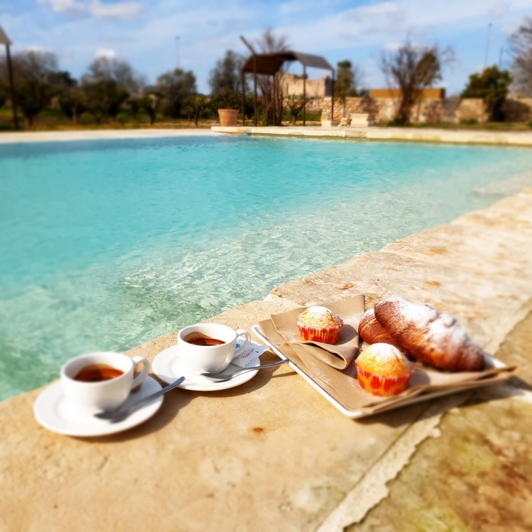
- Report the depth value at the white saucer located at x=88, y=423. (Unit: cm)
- 63.4 centimetres
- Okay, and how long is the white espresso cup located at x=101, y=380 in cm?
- 8.3 centimetres
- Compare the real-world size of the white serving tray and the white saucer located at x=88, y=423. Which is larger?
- the white serving tray
